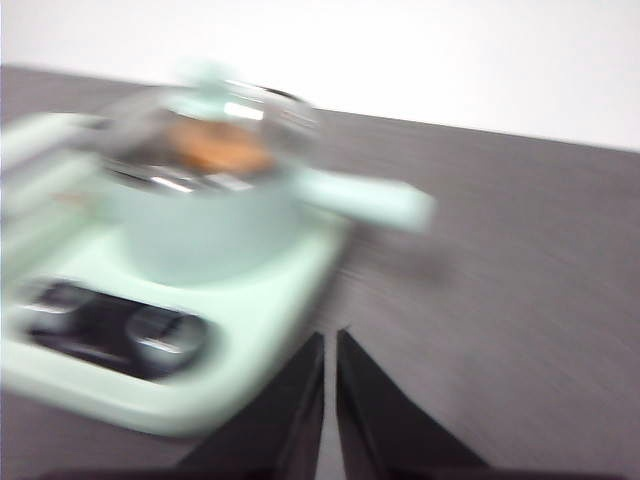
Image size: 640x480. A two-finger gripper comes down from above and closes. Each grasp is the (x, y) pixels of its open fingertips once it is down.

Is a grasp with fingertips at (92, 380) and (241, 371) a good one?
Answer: No

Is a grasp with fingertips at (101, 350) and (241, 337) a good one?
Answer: Yes

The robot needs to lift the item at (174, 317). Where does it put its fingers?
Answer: [[121, 360], [224, 329]]

